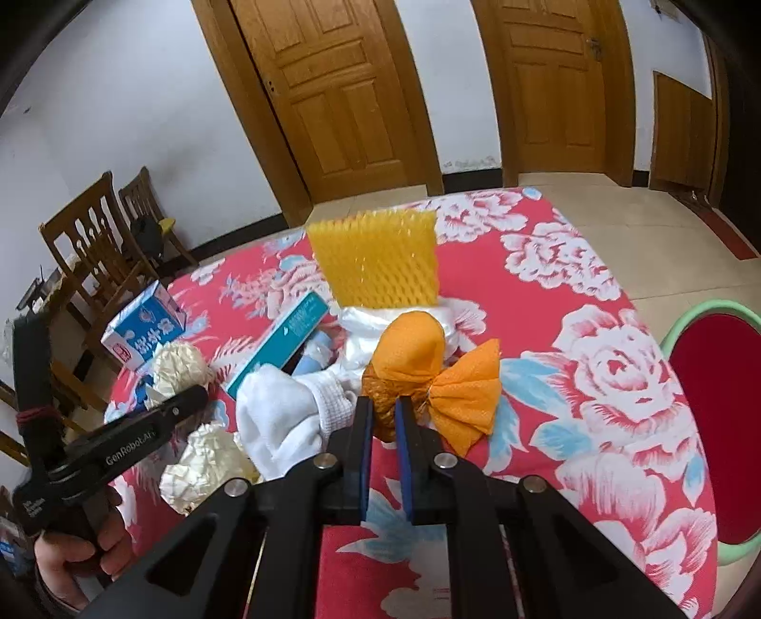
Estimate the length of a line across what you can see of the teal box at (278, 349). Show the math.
Real size ≈ 2.2 cm
Opposite edges: (263, 335), (289, 359)
Size in pixels = √((289 - 263)² + (359 - 335)²) = 35 px
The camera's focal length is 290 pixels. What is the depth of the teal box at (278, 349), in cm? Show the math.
Distance = focal length · real size / size in pixels = 290 · 2.2 / 35 = 18.2 cm
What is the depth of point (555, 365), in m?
0.151
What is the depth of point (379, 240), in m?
0.162
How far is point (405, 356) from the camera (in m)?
0.118
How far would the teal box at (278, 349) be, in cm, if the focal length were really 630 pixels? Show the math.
Distance = focal length · real size / size in pixels = 630 · 2.2 / 35 = 39.6 cm
